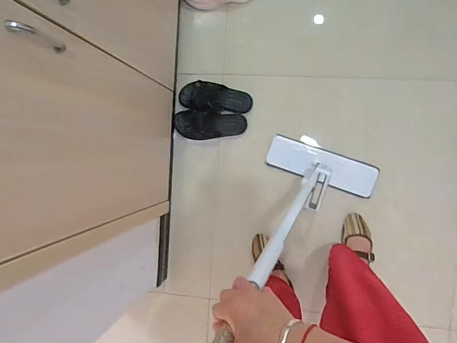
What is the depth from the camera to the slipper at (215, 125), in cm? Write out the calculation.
Edge pixels: (173, 124), (246, 129)
Physical size across the view ≈ 24.7 cm
Size in the image = √((246 − 173)² + (129 − 124)²) = 73 px
Focal length ≈ 350 px
Distance = focal length × physical size ÷ size in the image = 350 × 24.7 ÷ 73 = 118.4 cm
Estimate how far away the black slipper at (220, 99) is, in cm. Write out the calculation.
Edge pixels: (179, 93), (253, 102)
Physical size across the view ≈ 25.2 cm
Size in the image = √((253 − 179)² + (102 − 93)²) = 75 px
Distance = focal length × physical size ÷ size in the image = 350 × 25.2 ÷ 75 = 117.6 cm
